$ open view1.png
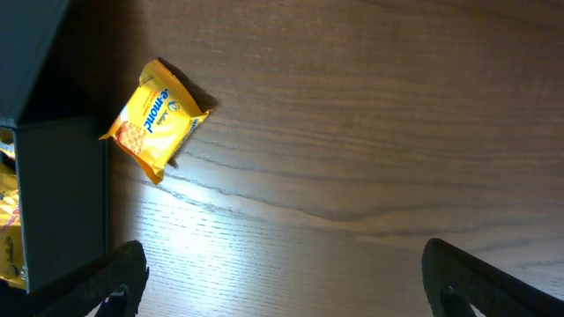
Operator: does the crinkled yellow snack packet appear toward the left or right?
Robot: Left
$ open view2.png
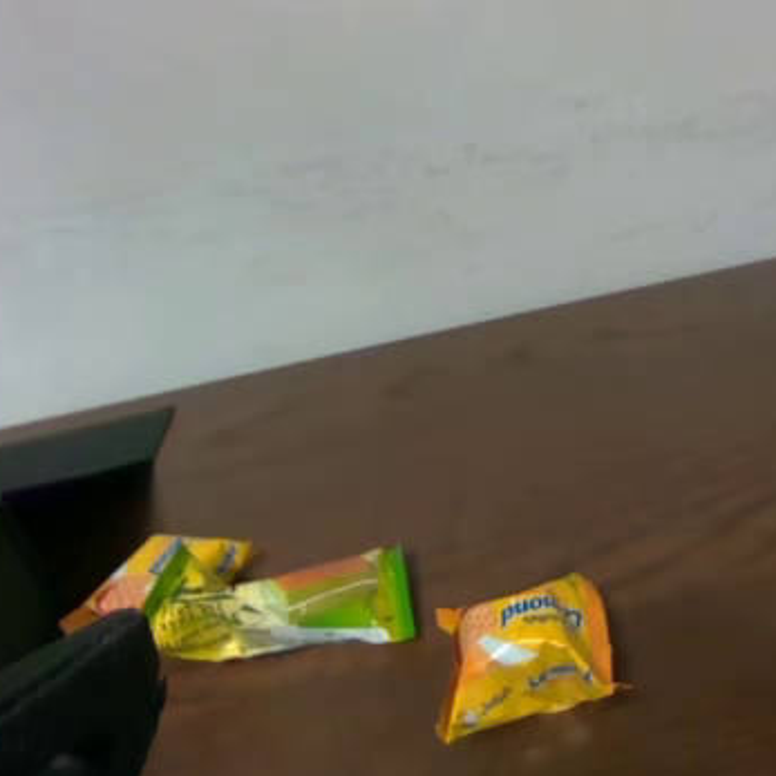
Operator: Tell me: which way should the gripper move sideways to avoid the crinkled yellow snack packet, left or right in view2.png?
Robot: Left
